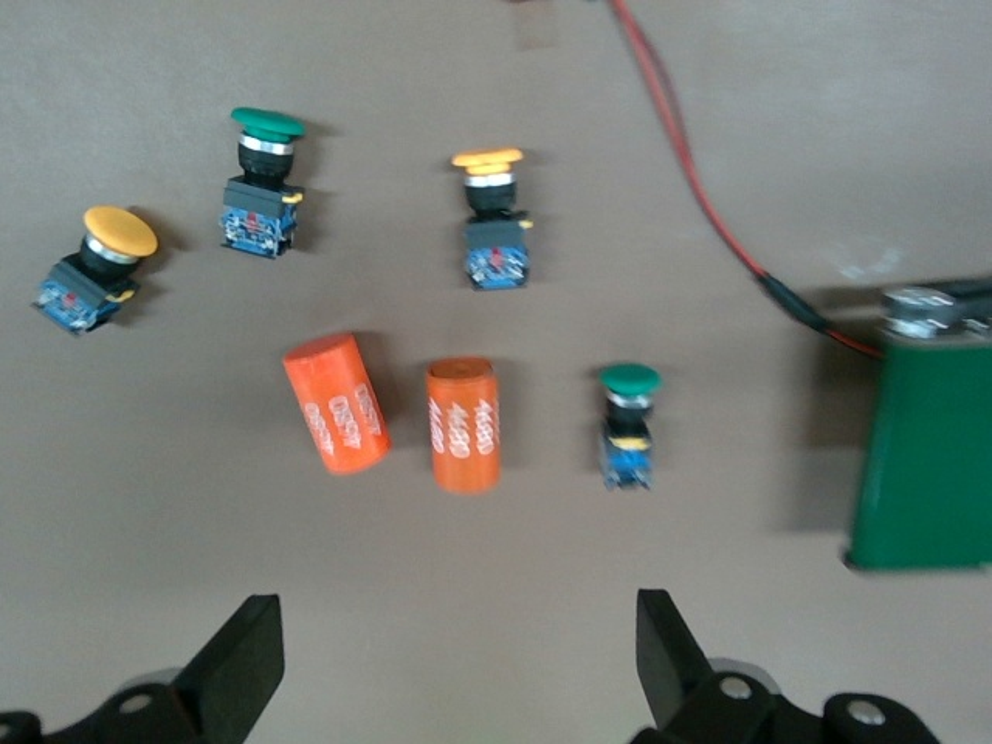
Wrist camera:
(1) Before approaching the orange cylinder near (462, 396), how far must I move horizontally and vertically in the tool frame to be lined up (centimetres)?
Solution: left: 1.3, up: 3.4
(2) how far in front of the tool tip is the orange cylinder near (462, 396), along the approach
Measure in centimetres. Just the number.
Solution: 20.6
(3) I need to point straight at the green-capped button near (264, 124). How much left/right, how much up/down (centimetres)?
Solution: left: 12.1, up: 18.7
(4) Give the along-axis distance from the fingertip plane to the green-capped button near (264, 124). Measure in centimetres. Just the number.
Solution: 18.2
